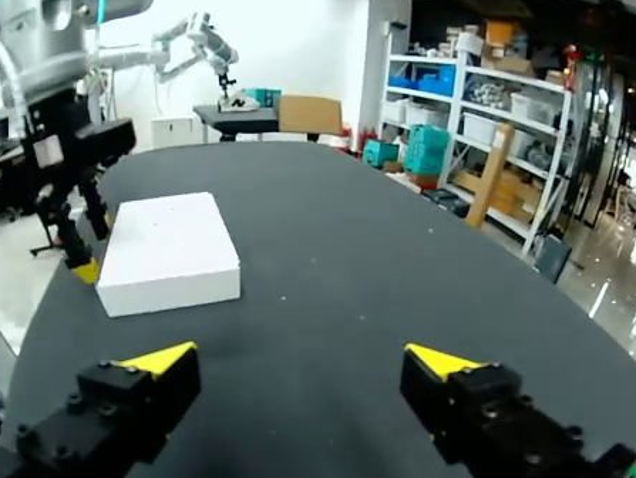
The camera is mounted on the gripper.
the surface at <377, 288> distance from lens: 13in
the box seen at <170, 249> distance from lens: 11in
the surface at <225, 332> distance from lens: 10in
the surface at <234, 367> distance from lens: 9in
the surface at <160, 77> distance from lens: 73in
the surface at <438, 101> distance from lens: 114in
